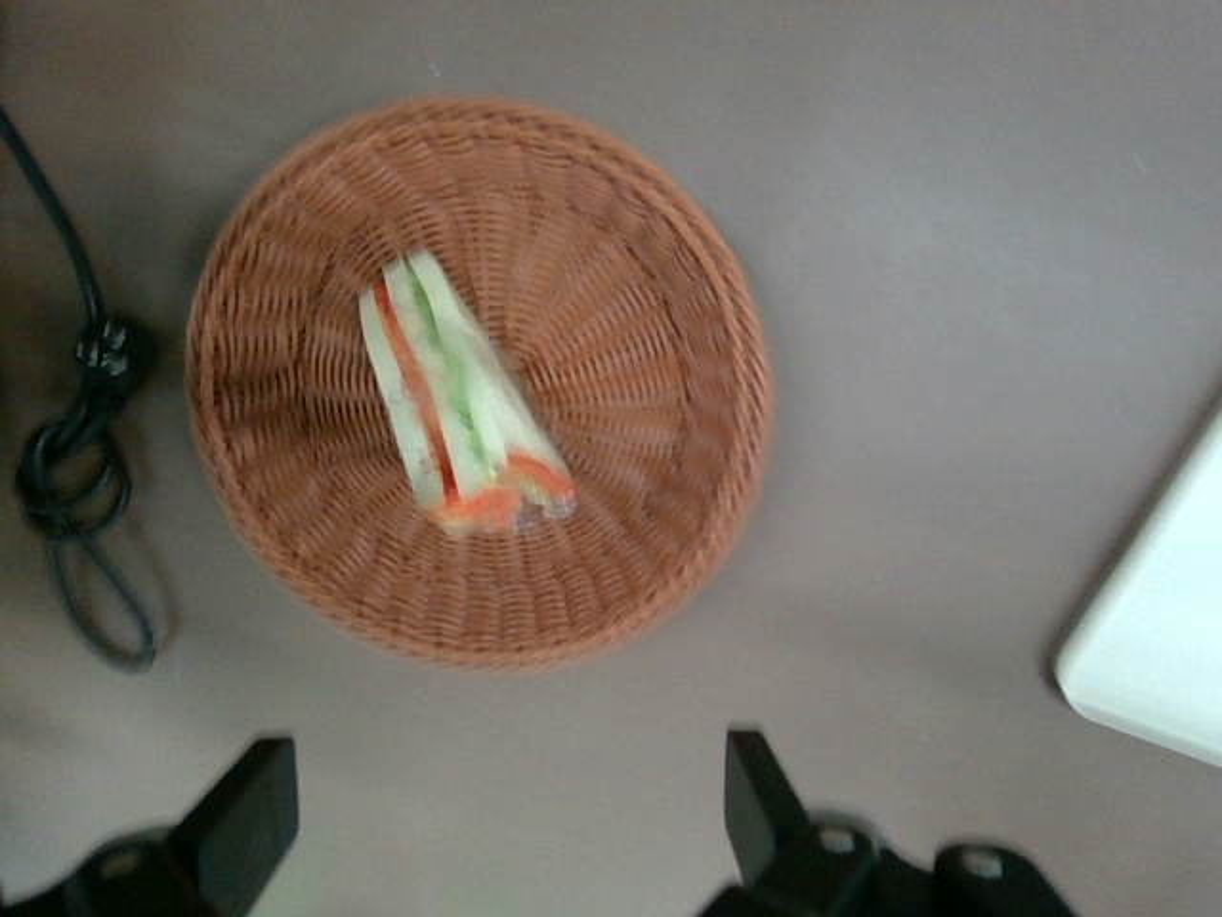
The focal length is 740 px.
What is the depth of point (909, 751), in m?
0.496
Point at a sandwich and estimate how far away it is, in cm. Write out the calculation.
Location: (457, 419)
Endpoints: (396, 439), (507, 371)
Apparent size = √((507 − 396)² + (439 − 371)²) = 130 px
Physical size ≈ 6.0 cm
Distance from the camera = focal length × physical size / apparent size = 740 × 6.0 / 130 = 34.2 cm
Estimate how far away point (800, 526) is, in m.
0.446
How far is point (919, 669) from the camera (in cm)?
47.6
